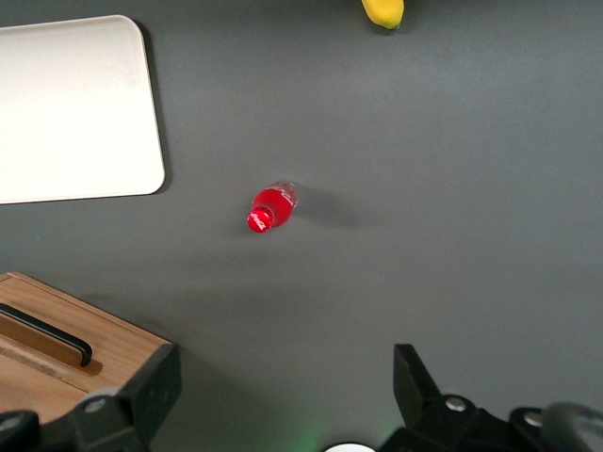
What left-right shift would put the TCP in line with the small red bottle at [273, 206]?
left: 30 mm
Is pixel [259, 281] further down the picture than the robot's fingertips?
no
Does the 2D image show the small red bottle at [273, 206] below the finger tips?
no
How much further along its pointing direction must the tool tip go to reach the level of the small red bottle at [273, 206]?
286 mm
